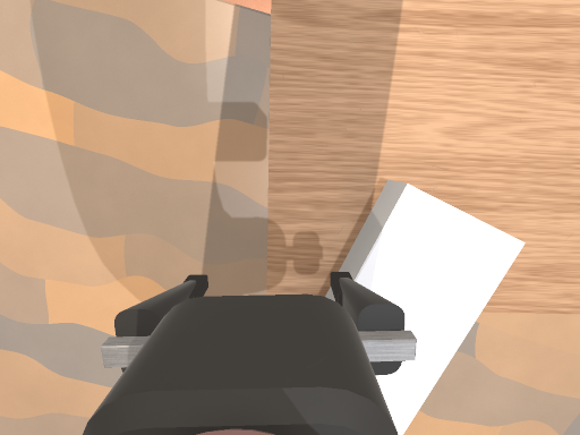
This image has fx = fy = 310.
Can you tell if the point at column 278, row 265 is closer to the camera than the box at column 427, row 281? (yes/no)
No
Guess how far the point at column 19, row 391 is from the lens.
About 23 centimeters
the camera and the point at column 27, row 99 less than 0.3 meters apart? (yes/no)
Yes
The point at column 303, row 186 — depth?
About 20 centimeters
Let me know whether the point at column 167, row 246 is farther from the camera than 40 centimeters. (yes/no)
No
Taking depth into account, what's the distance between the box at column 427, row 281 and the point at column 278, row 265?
About 9 centimeters
